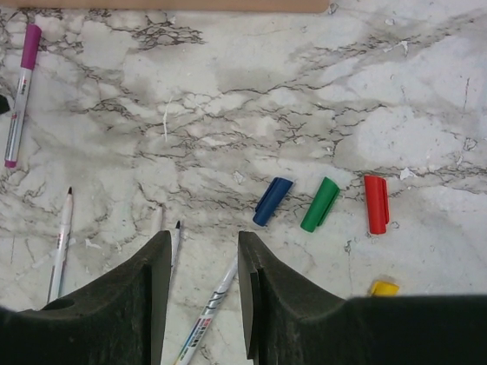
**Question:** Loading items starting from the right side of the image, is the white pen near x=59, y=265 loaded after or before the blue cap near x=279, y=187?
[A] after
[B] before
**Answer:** [A]

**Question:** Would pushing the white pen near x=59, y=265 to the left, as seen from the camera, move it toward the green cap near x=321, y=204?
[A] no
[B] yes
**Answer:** [A]

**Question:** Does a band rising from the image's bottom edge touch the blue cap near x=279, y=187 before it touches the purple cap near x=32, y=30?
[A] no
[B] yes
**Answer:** [B]

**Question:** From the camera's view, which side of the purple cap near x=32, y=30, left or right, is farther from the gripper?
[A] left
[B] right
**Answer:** [A]

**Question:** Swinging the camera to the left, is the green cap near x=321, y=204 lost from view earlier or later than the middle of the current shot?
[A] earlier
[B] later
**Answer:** [A]

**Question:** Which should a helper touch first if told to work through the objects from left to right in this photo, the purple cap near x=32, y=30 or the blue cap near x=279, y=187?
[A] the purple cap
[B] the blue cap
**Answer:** [A]

